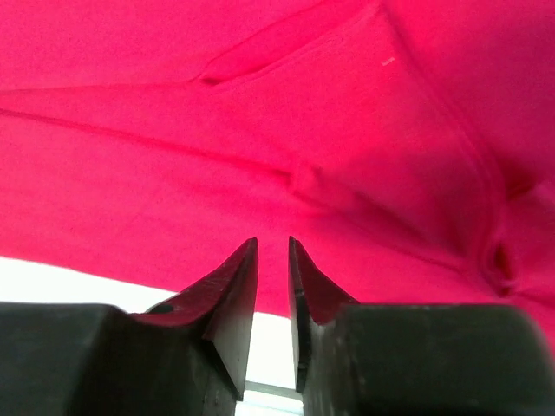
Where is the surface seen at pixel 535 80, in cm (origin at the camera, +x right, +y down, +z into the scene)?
(9.1, -4.6, 12.3)

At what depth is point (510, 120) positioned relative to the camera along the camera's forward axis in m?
0.132

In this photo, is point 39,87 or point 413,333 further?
point 39,87

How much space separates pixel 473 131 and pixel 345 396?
0.132 metres

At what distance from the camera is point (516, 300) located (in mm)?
163

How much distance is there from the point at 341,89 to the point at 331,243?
79 mm

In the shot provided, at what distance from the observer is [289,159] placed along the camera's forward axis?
0.169 m

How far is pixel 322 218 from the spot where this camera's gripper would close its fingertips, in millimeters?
40

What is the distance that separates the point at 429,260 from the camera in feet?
0.560

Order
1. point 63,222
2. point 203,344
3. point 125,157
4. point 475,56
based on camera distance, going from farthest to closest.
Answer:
point 63,222 > point 125,157 > point 475,56 > point 203,344

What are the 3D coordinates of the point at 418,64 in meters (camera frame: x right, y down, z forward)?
(0.052, -0.055, 0.132)

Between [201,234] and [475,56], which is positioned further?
[201,234]

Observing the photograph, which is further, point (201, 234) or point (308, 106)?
point (201, 234)

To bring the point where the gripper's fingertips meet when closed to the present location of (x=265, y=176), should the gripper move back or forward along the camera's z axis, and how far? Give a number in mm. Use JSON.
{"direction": "forward", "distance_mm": 28}

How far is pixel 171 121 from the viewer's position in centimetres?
17.9

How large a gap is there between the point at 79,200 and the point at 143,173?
0.059 meters

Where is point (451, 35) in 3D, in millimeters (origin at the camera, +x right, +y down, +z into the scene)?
(62, -63, 126)

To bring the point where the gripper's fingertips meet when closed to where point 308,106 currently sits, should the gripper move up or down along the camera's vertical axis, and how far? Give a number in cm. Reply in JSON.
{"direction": "up", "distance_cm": 6.3}

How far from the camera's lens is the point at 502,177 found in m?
0.143

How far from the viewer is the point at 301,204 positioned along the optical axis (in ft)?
0.582

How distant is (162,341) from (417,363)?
0.032 m

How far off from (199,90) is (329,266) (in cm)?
11.4

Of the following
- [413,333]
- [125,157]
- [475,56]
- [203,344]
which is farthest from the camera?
[125,157]

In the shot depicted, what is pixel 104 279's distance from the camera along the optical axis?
0.825 feet

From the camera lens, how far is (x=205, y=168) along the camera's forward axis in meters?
0.185

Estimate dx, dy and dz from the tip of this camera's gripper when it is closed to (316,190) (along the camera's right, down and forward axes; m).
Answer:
(0.022, -0.027, 0.023)

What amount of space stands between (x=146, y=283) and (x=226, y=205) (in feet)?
0.325
